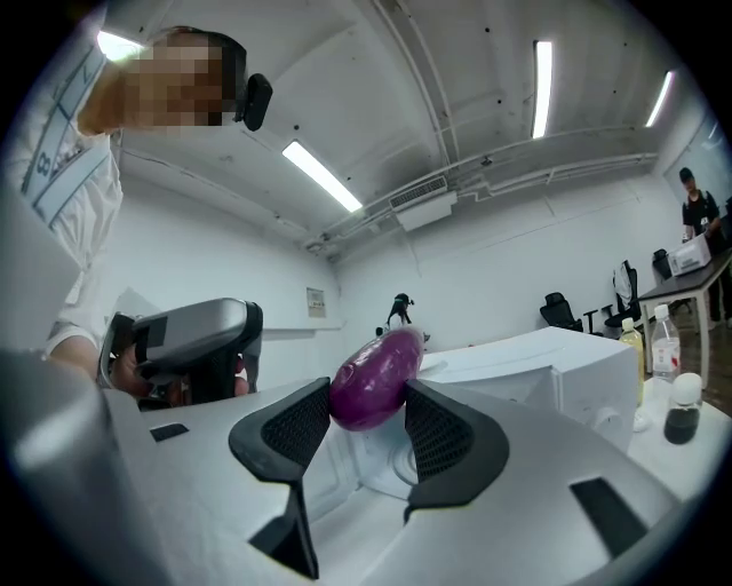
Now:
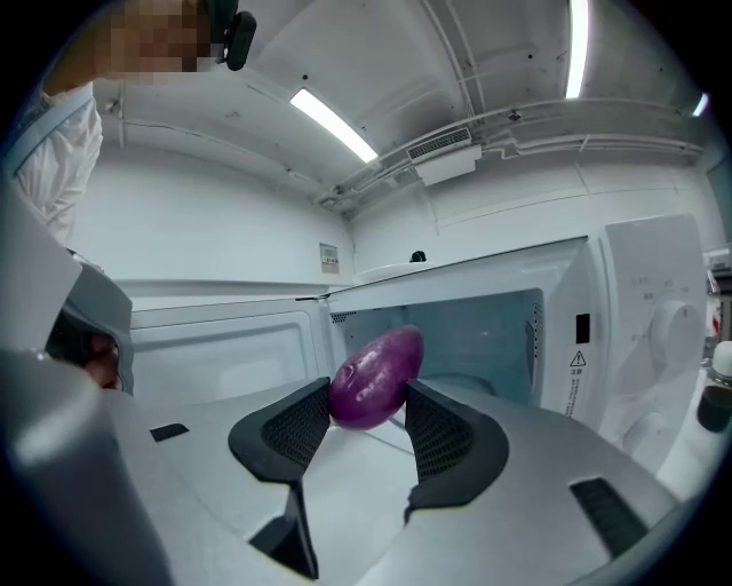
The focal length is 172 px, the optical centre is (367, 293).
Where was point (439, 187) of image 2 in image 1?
[419, 231]
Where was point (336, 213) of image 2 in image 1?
[322, 258]
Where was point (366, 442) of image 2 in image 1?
[385, 499]
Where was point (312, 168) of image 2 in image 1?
[300, 215]
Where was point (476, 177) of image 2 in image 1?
[453, 221]
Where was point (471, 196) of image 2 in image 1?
[449, 238]
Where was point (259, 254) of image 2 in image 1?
[246, 300]
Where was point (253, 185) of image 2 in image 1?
[242, 230]
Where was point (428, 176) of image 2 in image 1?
[408, 222]
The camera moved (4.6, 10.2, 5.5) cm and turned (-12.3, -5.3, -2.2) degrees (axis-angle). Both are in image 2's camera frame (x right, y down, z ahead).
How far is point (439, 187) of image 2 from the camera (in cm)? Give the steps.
Match in image 1: (419, 231)
Lens distortion: too large to triangulate
Estimated depth ≈ 253.6 cm
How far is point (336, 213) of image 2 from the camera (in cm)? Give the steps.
Match in image 1: (322, 258)
Lens distortion: small
Corrected for the turn = (322, 258) rotated by (12.3, 5.3, 2.2) degrees = (338, 217)
Disparity in y = 217 - 213 = 4 px, too small to triangulate
Estimated depth ≈ 331.4 cm
